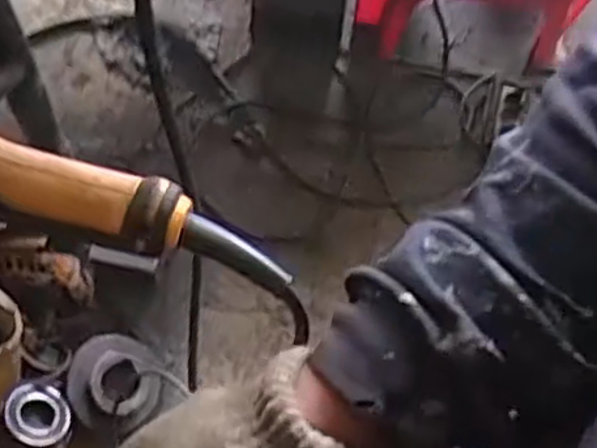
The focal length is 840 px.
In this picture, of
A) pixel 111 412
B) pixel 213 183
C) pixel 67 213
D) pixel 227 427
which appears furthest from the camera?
pixel 213 183

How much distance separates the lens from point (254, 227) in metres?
1.339

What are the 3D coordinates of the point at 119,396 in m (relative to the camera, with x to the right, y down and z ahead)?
(-0.252, 0.243, 1.173)

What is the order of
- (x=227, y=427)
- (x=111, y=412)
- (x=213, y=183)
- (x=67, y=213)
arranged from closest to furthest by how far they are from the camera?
(x=227, y=427) < (x=67, y=213) < (x=111, y=412) < (x=213, y=183)

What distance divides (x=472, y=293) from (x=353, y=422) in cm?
6.4

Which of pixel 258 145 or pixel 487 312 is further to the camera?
pixel 258 145

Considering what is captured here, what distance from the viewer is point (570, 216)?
0.312 meters

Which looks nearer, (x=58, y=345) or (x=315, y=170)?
(x=58, y=345)

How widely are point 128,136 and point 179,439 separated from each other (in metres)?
1.081

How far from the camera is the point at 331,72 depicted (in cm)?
143.4

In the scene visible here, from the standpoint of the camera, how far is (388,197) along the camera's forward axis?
1364mm

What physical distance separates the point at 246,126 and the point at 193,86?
0.153 m

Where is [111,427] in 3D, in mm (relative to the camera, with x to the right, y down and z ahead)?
(-263, 287, 1170)

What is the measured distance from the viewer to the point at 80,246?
1.209 m

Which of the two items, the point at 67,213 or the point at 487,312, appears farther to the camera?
the point at 67,213

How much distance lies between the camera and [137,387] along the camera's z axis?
46.41 inches

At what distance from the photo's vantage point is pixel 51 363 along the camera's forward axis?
3.910 ft

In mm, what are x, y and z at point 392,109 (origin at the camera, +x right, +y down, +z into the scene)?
(163, -200, 1489)

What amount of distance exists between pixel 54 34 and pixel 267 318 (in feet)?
1.939

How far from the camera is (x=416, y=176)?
1.388m

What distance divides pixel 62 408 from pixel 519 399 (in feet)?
3.119

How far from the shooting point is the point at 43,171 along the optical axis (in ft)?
1.142

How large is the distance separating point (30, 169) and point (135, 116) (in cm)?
108.4
